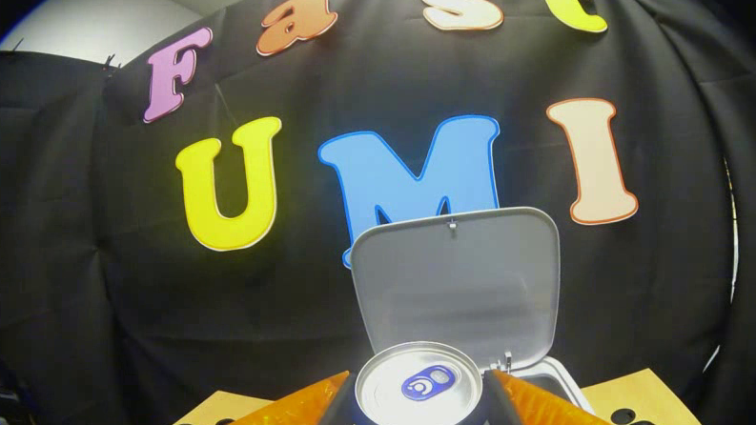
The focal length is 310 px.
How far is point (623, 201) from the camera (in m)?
0.538
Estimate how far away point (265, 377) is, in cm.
62.1
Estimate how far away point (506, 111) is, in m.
0.522
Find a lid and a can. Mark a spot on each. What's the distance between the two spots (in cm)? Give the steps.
Lid: pixel (455, 272), depth ≈ 26.7 cm
Can: pixel (417, 400), depth ≈ 11.2 cm
Gap in the image plane ≈ 5.6 cm
Depth gap = 26.7 - 11.2 = 15.5 cm
Straight-line distance = sqrt(gap in the image plane^2 + depth gap^2) = sqrt(5.6^2 + 15.5^2) = 16.5 cm
